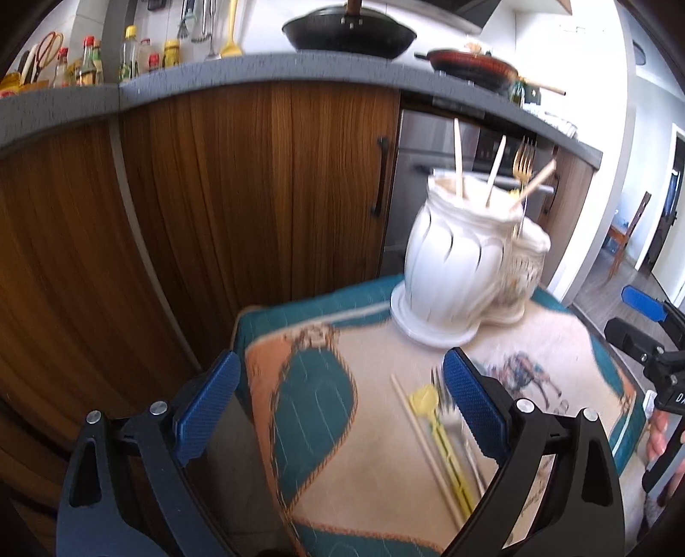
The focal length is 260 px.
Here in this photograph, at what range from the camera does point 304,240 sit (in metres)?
0.481

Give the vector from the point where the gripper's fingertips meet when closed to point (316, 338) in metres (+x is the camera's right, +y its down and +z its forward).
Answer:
(-0.022, 0.020, 0.118)

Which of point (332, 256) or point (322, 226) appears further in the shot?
point (332, 256)

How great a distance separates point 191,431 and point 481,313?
0.920 ft

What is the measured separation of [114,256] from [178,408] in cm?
35.3

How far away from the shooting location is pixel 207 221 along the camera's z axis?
0.396 meters

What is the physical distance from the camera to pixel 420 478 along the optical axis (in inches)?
5.88

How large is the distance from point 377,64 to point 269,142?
20.8 cm

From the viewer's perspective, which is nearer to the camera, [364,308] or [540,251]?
[540,251]

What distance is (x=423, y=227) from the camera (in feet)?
0.654

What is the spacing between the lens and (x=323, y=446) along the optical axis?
0.169 meters

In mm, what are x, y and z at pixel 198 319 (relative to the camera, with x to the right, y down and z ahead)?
(-304, 82, 508)

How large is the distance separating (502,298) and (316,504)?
0.246 meters

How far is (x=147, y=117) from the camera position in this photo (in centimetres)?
25.5

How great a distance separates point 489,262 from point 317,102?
0.337m

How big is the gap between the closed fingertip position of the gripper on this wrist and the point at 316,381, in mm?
99

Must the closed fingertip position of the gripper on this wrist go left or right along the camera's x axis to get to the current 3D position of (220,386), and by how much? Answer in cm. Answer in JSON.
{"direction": "left", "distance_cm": 4.3}

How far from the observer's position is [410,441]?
0.176 metres

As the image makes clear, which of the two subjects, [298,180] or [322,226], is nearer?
[298,180]

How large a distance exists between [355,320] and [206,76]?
1.213ft

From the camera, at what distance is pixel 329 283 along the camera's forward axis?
0.565 m

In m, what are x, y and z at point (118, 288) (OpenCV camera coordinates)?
(-0.317, 0.011, 0.280)

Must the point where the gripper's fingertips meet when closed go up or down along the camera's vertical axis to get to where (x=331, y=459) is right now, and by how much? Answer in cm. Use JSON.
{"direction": "down", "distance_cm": 9.5}

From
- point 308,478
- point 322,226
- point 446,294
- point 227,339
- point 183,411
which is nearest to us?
point 183,411

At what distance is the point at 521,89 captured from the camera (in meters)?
0.679

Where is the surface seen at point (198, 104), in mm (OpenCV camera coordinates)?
(-203, -254, 278)

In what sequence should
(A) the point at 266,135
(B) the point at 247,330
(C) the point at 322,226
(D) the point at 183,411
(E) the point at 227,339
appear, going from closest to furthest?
(D) the point at 183,411, (B) the point at 247,330, (A) the point at 266,135, (C) the point at 322,226, (E) the point at 227,339
